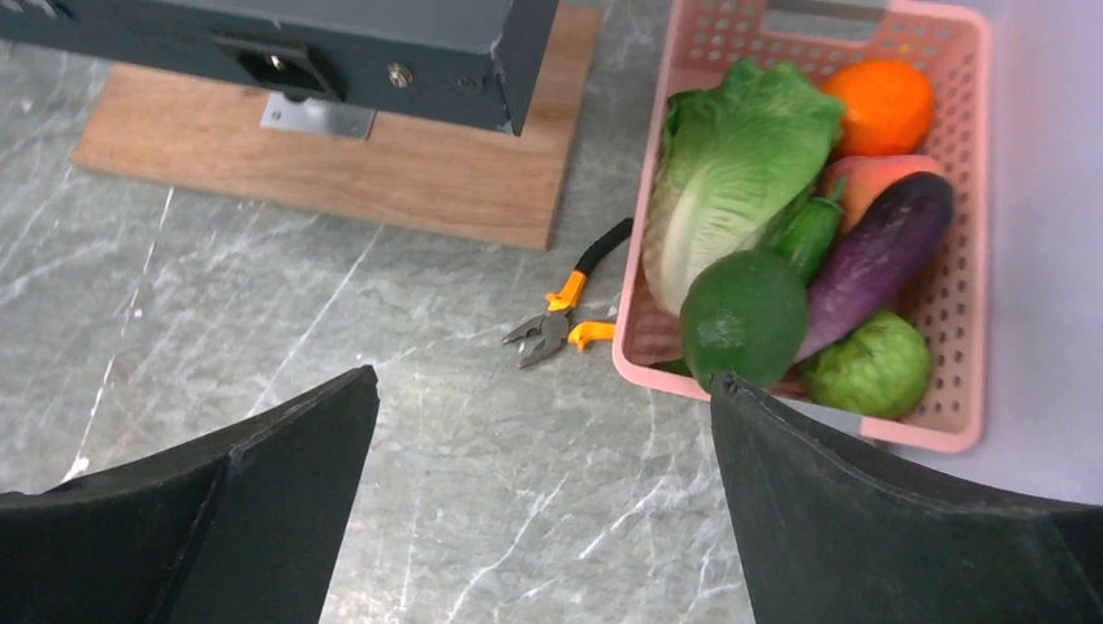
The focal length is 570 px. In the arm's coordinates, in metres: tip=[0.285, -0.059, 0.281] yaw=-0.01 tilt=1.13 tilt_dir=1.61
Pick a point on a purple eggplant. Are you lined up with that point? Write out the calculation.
Purple eggplant: at (886, 250)
Where the gripper would land if lowered straight down: (593, 429)
Offset right in the picture ≈ 0.174 m
Offset up in the picture ≈ 0.095 m
Picture right, in the arm's axes = (cos(yaw), sin(yaw)) = (cos(-0.01), sin(-0.01)) = (1.000, -0.010)
Picture up, in the arm's axes = (-sin(yaw), cos(yaw)) = (0.010, 1.000)
Move = offset right × picture right + offset up × picture up = 0.174 × (1.000, -0.010) + 0.095 × (0.010, 1.000) = (0.175, 0.093) m
New position = tip + move = (0.285, -0.059) + (0.175, 0.093) = (0.460, 0.034) m
Length of the move = √(0.175² + 0.093²) = 0.198 m
Lined up (within 0.02 m)? 0.198 ≥ 0.02, so no
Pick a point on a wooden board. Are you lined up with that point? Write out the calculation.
Wooden board: at (446, 178)
Where the gripper would land if lowered straight down: (593, 429)
Offset right in the picture ≈ -0.116 m
Offset up in the picture ≈ 0.199 m
Picture right, in the arm's axes = (cos(yaw), sin(yaw)) = (cos(-0.01), sin(-0.01)) = (1.000, -0.010)
Picture up, in the arm's axes = (-sin(yaw), cos(yaw)) = (0.010, 1.000)
Move = offset right × picture right + offset up × picture up = -0.116 × (1.000, -0.010) + 0.199 × (0.010, 1.000) = (-0.114, 0.200) m
New position = tip + move = (0.285, -0.059) + (-0.114, 0.200) = (0.171, 0.141) m
Length of the move = √((-0.114)² + 0.200²) = 0.230 m
Lined up (within 0.02 m)? 0.230 ≥ 0.02, so no
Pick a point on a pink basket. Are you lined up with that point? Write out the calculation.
Pink basket: at (931, 35)
Where the gripper would land if lowered straight down: (593, 429)
Offset right in the picture ≈ 0.242 m
Offset up in the picture ≈ 0.264 m
Picture right, in the arm's axes = (cos(yaw), sin(yaw)) = (cos(-0.01), sin(-0.01)) = (1.000, -0.010)
Picture up, in the arm's axes = (-sin(yaw), cos(yaw)) = (0.010, 1.000)
Move = offset right × picture right + offset up × picture up = 0.242 × (1.000, -0.010) + 0.264 × (0.010, 1.000) = (0.245, 0.262) m
New position = tip + move = (0.285, -0.059) + (0.245, 0.262) = (0.530, 0.203) m
Length of the move = √(0.245² + 0.262²) = 0.359 m
Lined up (within 0.02 m)? 0.359 ≥ 0.02, so no
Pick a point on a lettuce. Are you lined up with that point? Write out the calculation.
Lettuce: at (752, 130)
Where the gripper would land if lowered straight down: (593, 429)
Offset right in the picture ≈ 0.103 m
Offset up in the picture ≈ 0.171 m
Picture right, in the arm's axes = (cos(yaw), sin(yaw)) = (cos(-0.01), sin(-0.01)) = (1.000, -0.010)
Picture up, in the arm's axes = (-sin(yaw), cos(yaw)) = (0.010, 1.000)
Move = offset right × picture right + offset up × picture up = 0.103 × (1.000, -0.010) + 0.171 × (0.010, 1.000) = (0.105, 0.170) m
New position = tip + move = (0.285, -0.059) + (0.105, 0.170) = (0.390, 0.111) m
Length of the move = √(0.105² + 0.170²) = 0.200 m
Lined up (within 0.02 m)? 0.200 ≥ 0.02, so no
